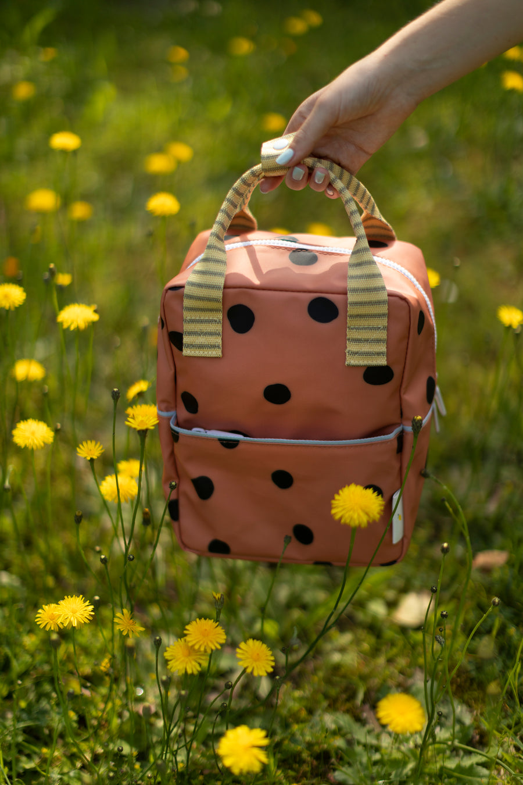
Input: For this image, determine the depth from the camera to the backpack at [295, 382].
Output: 685 mm
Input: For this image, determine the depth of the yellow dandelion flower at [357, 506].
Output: 597 mm
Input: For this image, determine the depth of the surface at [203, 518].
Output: 751 mm
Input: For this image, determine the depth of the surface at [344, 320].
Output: 675 mm
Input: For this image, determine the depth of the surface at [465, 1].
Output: 710 mm
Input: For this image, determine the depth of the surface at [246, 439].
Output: 703 mm
